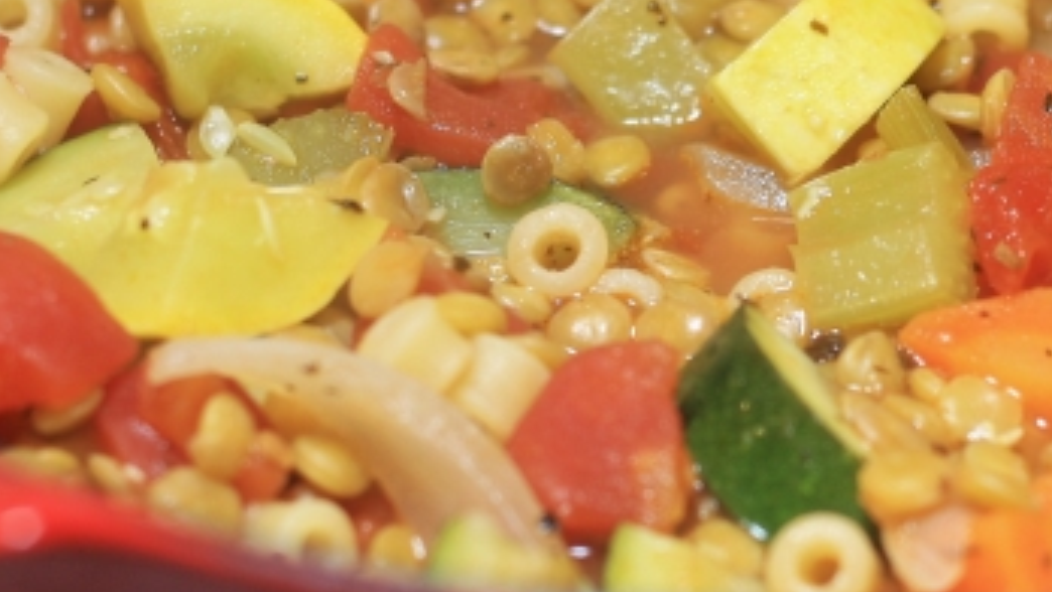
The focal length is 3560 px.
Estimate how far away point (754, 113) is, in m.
0.35
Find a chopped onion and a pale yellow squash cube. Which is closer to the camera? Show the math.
Chopped onion: pixel (376, 427), depth ≈ 30.8 cm
Pale yellow squash cube: pixel (826, 64), depth ≈ 35.5 cm
Compare the depths: 30.8 < 35.5
Closer to the camera: chopped onion
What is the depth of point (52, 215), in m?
0.33
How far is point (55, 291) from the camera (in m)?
0.31
